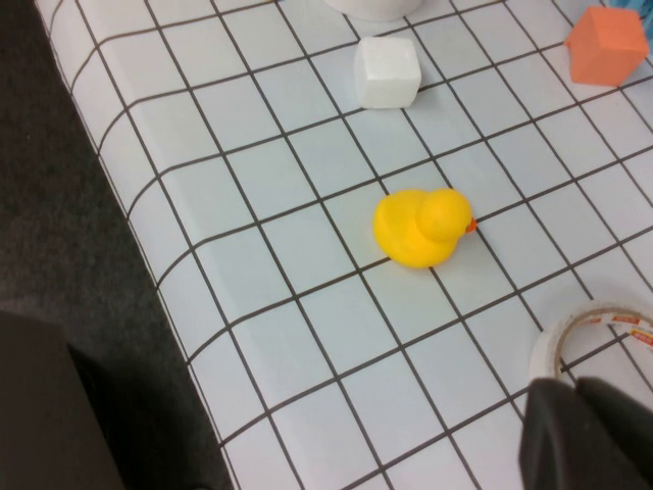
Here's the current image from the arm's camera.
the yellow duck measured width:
6.1 cm
